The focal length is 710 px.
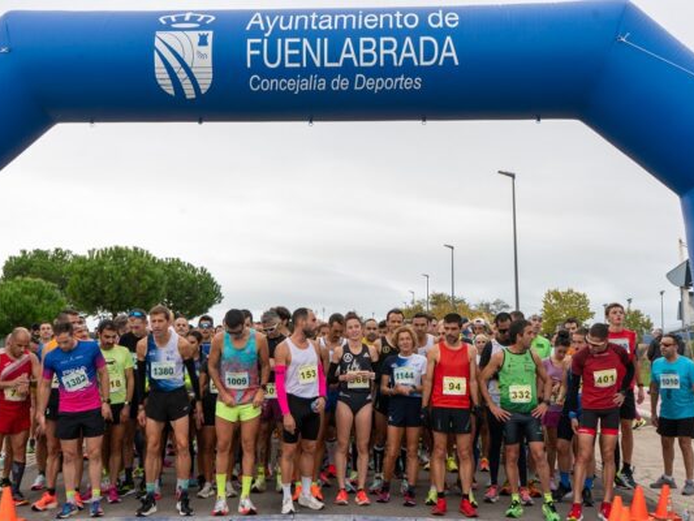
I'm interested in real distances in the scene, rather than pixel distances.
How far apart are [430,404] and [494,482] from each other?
1.30 metres

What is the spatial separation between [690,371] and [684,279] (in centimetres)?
112

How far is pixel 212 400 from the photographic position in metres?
7.98

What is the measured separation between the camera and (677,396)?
27.7ft

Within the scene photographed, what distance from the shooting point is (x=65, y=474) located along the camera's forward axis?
7078mm

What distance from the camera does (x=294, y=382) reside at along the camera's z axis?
735cm

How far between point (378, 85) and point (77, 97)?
10.0 feet

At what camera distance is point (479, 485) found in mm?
8605

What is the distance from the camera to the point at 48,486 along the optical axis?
24.5 ft

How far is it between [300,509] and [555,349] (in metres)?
3.68

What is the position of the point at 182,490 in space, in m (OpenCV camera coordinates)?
(-1.64, 2.30, 7.08)

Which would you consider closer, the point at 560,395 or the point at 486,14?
the point at 486,14

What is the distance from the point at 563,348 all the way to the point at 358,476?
298 cm

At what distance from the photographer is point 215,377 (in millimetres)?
7191

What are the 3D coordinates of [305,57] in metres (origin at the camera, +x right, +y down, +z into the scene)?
(-0.41, -2.00, 6.98)

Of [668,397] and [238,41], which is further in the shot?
[668,397]

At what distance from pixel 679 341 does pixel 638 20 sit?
4.46m

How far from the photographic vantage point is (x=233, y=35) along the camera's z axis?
701cm

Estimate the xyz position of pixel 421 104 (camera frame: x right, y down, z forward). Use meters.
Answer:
(0.76, -1.58, 7.20)

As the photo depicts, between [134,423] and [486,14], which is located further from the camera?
[134,423]

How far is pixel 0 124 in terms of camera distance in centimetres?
707
